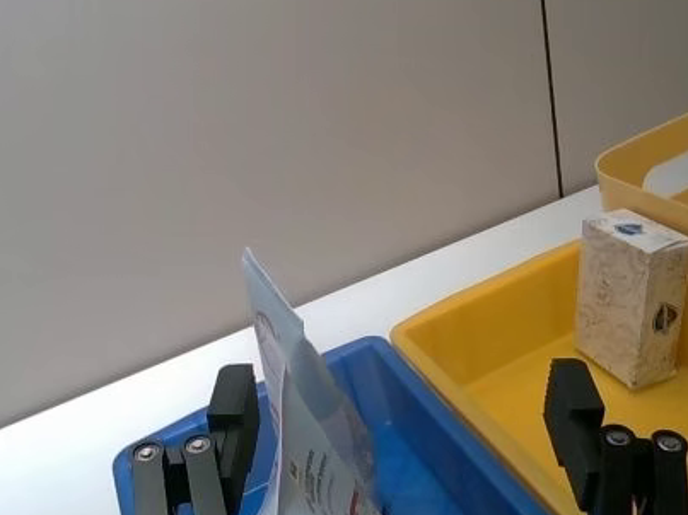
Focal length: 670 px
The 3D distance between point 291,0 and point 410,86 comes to 5 inches.
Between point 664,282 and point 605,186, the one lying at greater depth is point 605,186.
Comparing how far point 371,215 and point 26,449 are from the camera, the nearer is point 26,449.
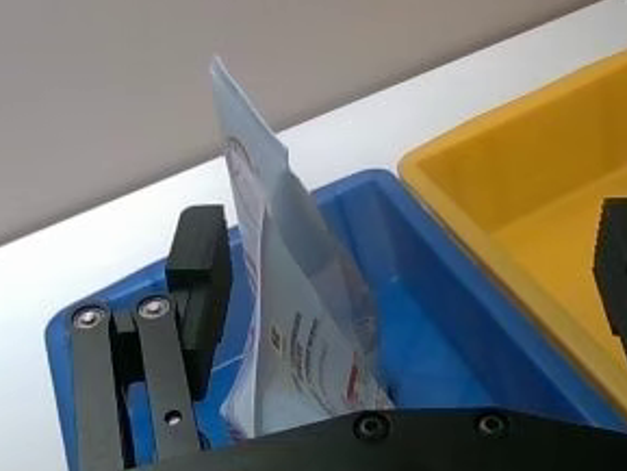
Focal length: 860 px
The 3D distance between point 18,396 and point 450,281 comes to 10 inches.
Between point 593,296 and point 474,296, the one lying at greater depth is point 593,296.
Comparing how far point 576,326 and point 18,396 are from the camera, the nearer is point 576,326.
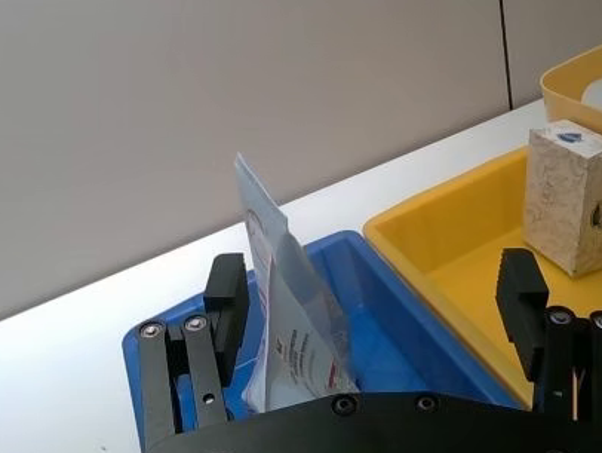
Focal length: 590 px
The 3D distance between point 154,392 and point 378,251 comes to 11 inches.
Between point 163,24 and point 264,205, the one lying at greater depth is point 163,24.
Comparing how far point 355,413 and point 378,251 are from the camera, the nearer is point 355,413.
